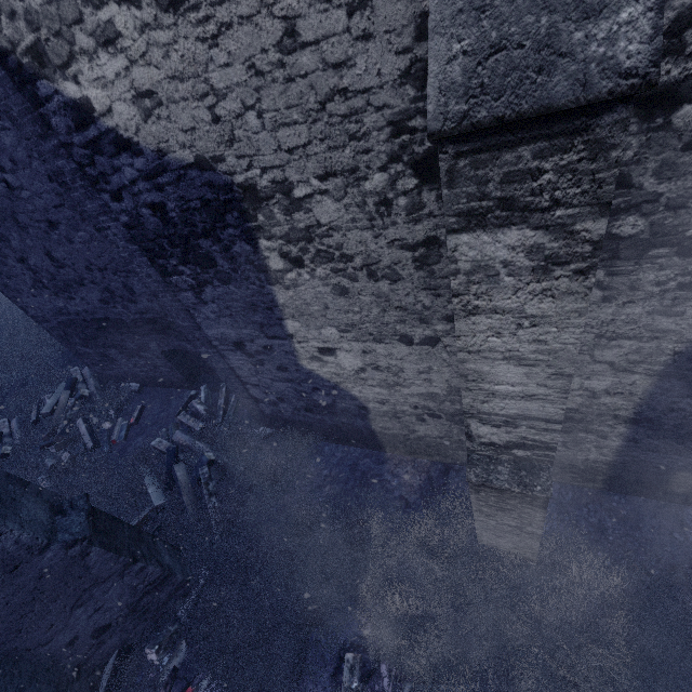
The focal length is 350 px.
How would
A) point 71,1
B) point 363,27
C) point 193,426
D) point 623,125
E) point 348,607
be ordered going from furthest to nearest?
point 193,426 > point 348,607 > point 71,1 > point 363,27 > point 623,125

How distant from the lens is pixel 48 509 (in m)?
3.70

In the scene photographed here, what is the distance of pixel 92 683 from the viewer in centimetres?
415

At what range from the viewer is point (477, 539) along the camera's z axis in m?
3.96

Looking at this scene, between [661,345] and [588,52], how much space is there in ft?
8.45

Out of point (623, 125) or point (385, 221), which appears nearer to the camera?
point (623, 125)

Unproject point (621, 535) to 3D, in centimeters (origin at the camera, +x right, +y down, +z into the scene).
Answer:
(323, 223, 406)

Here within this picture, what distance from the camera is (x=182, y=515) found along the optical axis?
5598 millimetres

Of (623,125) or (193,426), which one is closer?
(623,125)

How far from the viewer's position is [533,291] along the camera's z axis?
1.69 m

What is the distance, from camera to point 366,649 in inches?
154

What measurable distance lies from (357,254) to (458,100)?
6.12 feet

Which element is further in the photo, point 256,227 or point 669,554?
point 669,554

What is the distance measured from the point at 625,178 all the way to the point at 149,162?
3657 millimetres

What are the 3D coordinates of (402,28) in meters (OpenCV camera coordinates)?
(0.31, -1.75, 1.91)

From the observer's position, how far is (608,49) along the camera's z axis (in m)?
1.06

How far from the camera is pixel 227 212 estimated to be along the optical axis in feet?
10.6

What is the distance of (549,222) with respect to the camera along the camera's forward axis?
146 cm

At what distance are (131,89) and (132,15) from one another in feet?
1.61

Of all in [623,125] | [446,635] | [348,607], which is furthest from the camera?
[348,607]

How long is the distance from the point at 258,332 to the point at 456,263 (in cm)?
322

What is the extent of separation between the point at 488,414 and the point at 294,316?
238 cm

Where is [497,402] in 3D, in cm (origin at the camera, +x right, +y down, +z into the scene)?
(101, 38, 230)
